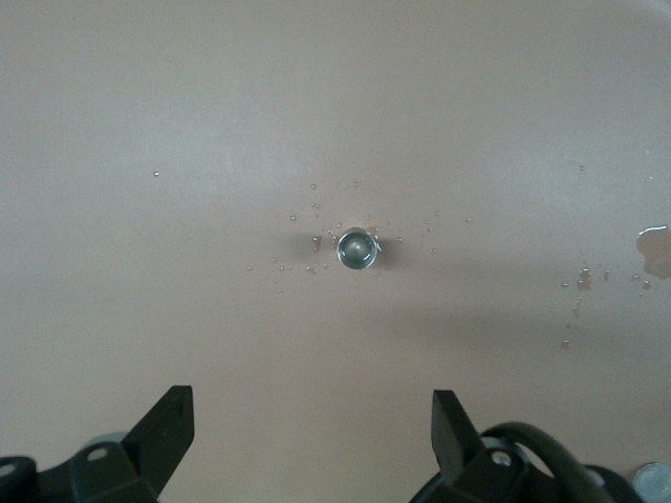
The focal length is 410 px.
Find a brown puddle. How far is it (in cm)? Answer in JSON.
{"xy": [655, 249], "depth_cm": 60.2}
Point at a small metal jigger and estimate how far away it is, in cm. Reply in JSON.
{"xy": [356, 247], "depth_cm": 50.9}
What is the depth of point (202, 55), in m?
0.582
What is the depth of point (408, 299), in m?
0.622
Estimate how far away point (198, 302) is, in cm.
63.2
